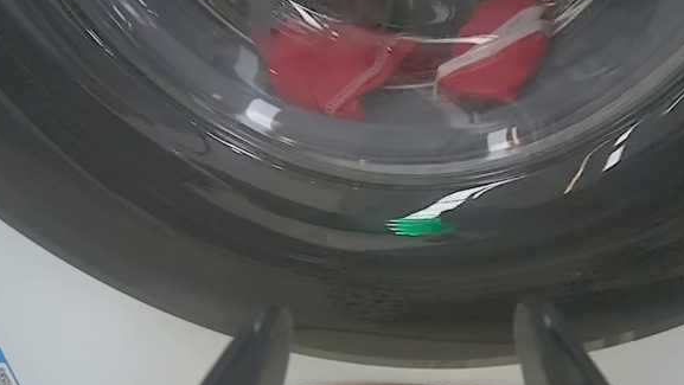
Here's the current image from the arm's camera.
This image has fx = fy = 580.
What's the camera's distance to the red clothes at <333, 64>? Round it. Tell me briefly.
0.32m or so.
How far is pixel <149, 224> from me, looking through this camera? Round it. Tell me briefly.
Maybe 0.28m.
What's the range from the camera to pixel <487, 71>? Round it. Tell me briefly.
Looks like 0.30m.
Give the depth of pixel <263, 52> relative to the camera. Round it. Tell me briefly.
Depth: 0.32m.
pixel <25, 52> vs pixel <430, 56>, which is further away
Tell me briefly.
It would be pixel <430, 56>.
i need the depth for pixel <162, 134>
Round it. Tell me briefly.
Its depth is about 0.29m.
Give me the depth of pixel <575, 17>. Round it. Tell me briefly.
Roughly 0.29m.
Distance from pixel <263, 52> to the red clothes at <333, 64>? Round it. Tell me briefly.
Straight line: 0.04m.
